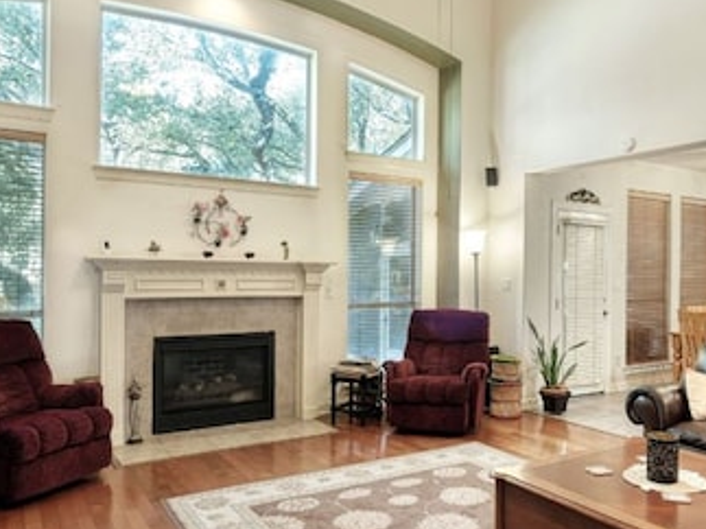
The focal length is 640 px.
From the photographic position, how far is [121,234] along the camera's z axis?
214 inches

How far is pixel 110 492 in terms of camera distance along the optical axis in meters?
4.22

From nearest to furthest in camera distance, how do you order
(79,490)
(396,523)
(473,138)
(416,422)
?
1. (396,523)
2. (79,490)
3. (416,422)
4. (473,138)

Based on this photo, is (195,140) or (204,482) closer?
(204,482)

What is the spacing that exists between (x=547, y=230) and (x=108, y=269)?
416 cm

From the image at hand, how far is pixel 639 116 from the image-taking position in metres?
5.03

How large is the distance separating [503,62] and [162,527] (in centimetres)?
537

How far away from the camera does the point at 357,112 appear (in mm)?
6521

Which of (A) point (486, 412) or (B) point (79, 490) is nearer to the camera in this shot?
(B) point (79, 490)

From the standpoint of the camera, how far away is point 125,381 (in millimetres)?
5376

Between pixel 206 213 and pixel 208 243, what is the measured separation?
0.26m

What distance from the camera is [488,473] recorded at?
4.24m

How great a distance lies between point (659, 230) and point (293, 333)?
4.70 m

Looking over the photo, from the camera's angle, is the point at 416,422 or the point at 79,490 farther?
the point at 416,422

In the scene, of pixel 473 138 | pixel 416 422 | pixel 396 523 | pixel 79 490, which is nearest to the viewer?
pixel 396 523

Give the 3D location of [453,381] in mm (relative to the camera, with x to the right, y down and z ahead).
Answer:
(874, 991, 5324)

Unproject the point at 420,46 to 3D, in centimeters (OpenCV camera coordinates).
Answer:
(73, -224, 654)

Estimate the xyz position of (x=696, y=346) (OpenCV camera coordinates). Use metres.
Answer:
(3.47, 0.82, 5.98)

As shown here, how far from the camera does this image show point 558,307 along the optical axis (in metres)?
6.62

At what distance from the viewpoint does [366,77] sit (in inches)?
259

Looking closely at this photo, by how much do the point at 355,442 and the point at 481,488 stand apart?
1.45 metres

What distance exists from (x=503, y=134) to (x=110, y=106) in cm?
369

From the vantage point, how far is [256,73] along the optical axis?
19.9ft
